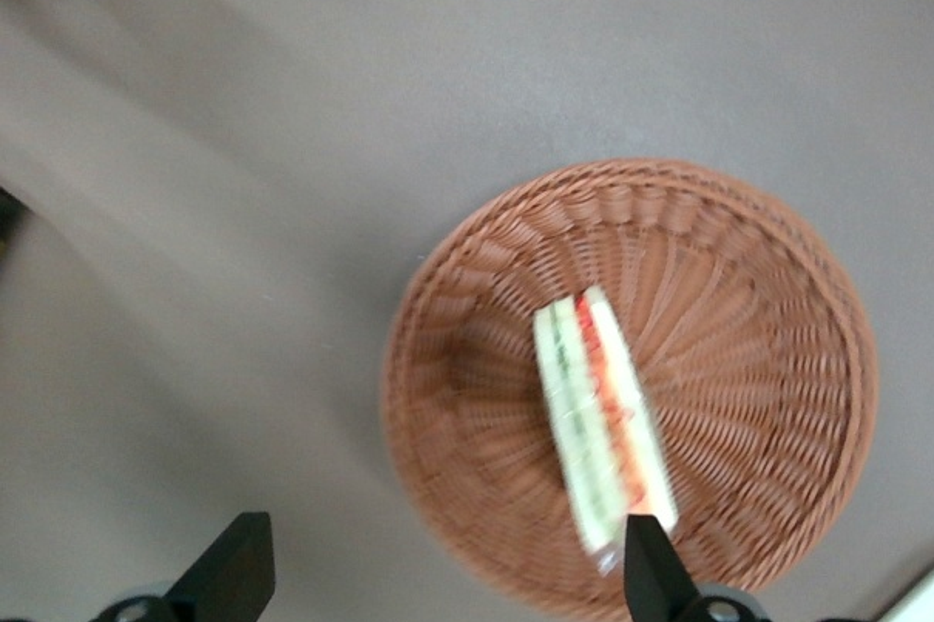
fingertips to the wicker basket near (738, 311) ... 28.2 cm
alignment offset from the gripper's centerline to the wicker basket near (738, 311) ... 16.7 cm to the right, 2.8 cm up
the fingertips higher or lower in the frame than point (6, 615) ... higher
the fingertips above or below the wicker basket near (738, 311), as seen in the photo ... below
